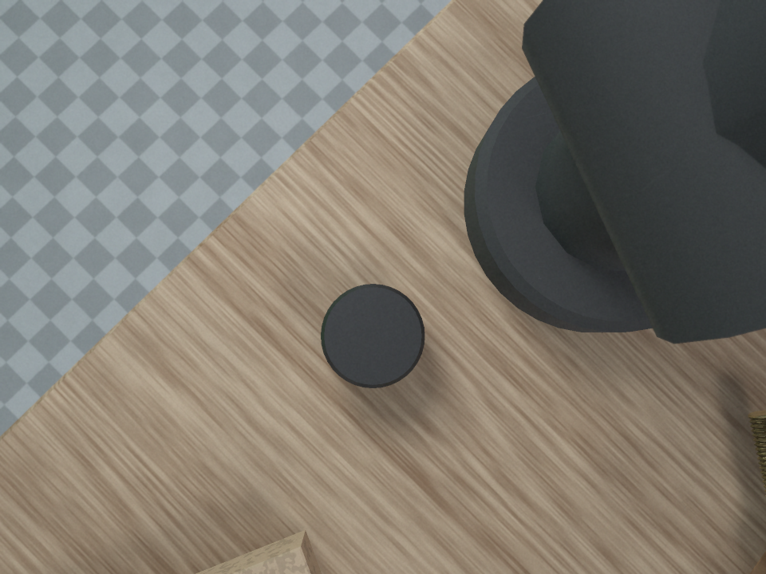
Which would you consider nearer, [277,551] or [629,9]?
[629,9]

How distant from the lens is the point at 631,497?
0.906 feet

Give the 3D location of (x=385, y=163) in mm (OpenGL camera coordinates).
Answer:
(1, 54, -284)

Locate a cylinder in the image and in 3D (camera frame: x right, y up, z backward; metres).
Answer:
[373, 336], at (-0.004, -0.019, -0.253)

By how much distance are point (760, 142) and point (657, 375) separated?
17.1cm

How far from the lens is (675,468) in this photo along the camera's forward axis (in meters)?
0.278

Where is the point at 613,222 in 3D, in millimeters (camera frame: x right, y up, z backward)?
(60, 17, -170)

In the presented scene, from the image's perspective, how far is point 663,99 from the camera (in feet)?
0.466

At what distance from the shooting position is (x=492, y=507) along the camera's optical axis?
27.4cm

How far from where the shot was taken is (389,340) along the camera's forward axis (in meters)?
0.253

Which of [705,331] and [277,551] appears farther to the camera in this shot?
[277,551]

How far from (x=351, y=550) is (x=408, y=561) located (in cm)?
2.4

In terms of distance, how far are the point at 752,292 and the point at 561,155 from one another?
0.094m

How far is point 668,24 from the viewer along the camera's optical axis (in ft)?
0.450

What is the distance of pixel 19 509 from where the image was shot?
0.267m

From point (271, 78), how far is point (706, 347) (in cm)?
76.7

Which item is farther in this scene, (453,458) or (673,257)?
(453,458)

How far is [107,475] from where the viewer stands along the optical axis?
0.270 m
